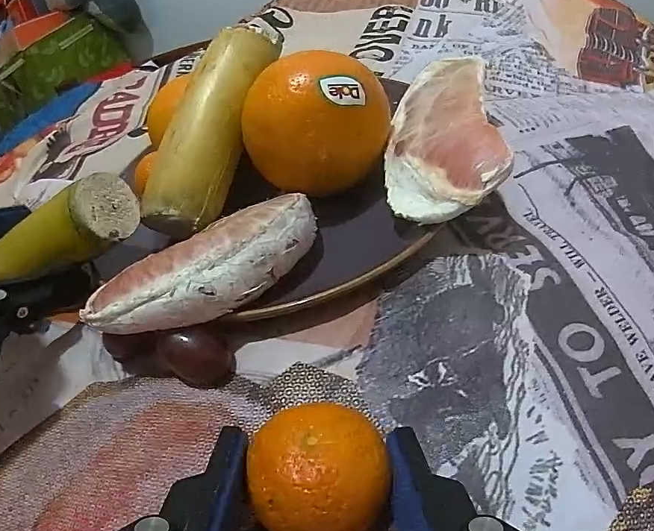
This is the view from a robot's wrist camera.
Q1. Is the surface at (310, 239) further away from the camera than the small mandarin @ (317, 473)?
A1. Yes

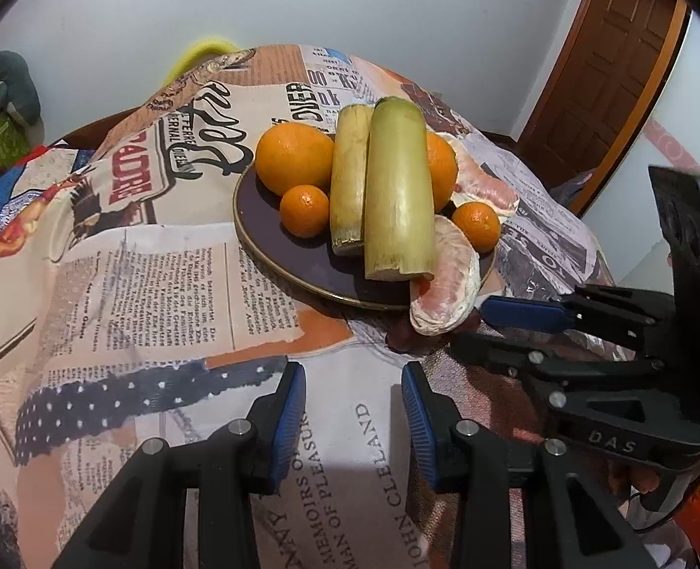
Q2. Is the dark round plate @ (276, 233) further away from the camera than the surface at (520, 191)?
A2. No

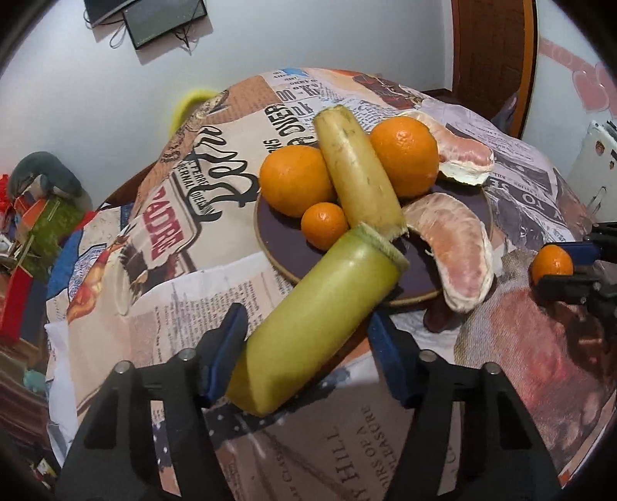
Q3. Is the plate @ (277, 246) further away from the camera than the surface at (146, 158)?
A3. No

